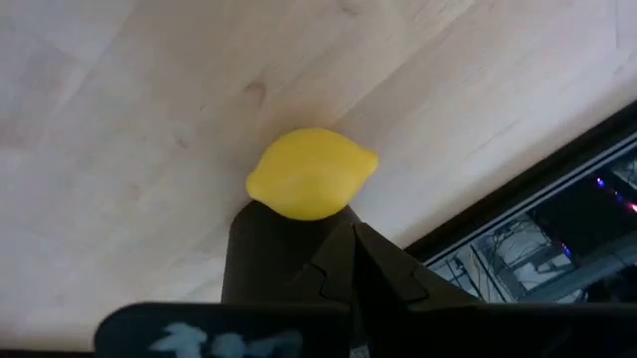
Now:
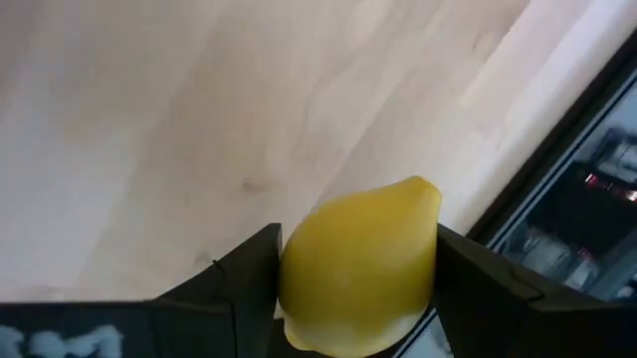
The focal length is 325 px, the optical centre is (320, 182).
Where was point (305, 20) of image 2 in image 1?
out of view
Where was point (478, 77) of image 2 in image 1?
out of view
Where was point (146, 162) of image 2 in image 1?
out of view
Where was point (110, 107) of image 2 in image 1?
out of view
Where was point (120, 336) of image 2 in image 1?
on the gripper
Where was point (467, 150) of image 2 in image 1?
[589, 58]
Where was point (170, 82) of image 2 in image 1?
out of view
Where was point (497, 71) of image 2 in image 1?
out of view
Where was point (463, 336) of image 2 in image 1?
on the gripper
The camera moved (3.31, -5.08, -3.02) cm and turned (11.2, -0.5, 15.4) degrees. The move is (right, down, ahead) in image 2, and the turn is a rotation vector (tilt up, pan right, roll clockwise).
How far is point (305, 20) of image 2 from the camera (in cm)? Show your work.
In image 1: out of view, so can't triangulate
Depth ~ 13.8 cm
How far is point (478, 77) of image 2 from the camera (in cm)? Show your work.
In image 1: out of view, so can't triangulate
Depth ~ 19.9 cm
